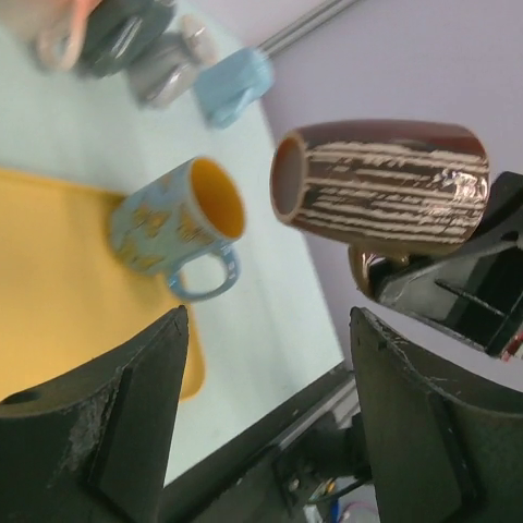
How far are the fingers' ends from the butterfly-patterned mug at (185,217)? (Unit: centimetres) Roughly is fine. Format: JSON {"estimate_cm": 24}
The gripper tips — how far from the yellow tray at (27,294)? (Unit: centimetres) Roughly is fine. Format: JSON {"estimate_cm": 26}
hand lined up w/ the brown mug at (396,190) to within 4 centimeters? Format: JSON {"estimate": false}
